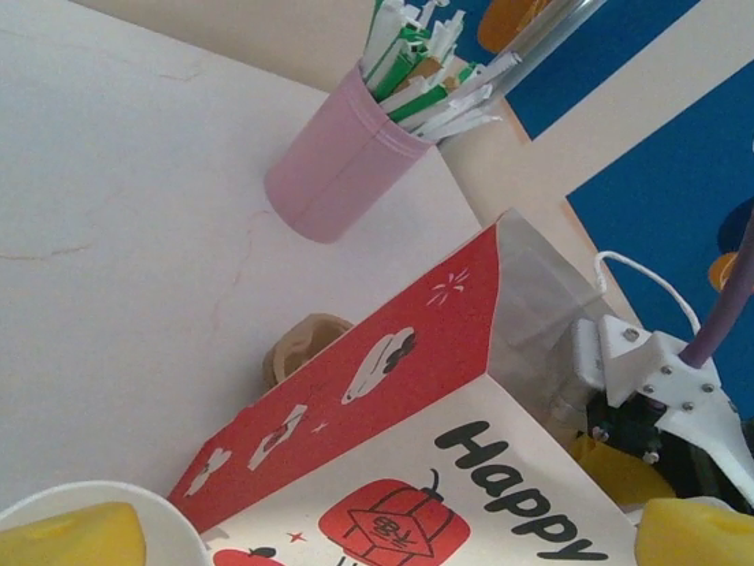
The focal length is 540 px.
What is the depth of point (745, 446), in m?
0.193
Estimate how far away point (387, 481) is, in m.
0.177
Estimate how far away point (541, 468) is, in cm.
15.8
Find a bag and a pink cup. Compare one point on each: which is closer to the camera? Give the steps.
Bag: pixel (384, 509), depth ≈ 18.6 cm
Pink cup: pixel (350, 153), depth ≈ 48.7 cm
Compare the depths: 18.6 < 48.7
Closer: bag
